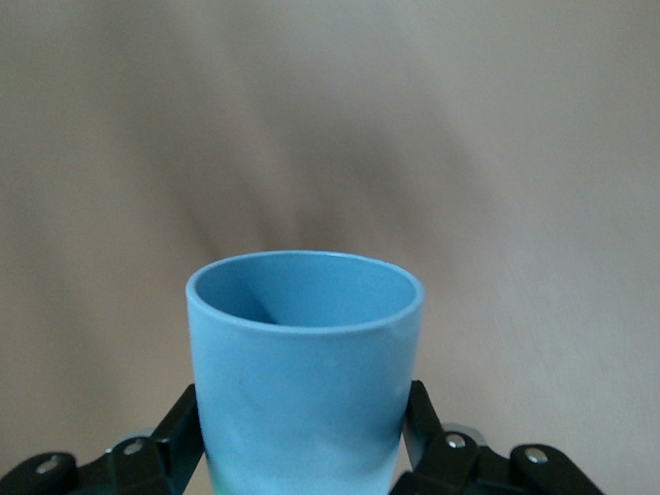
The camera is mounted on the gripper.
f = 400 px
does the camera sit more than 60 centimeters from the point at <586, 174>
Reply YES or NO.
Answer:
NO
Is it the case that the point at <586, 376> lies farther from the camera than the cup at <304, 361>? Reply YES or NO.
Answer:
YES
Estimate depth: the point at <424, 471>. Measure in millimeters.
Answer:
Maybe 94 millimeters.
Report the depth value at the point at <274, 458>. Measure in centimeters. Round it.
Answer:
The point at <274, 458> sits about 11 centimeters away.
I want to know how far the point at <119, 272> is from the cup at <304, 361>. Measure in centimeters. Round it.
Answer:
Close to 34 centimeters.
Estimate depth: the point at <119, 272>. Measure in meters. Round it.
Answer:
Depth: 0.38 meters.
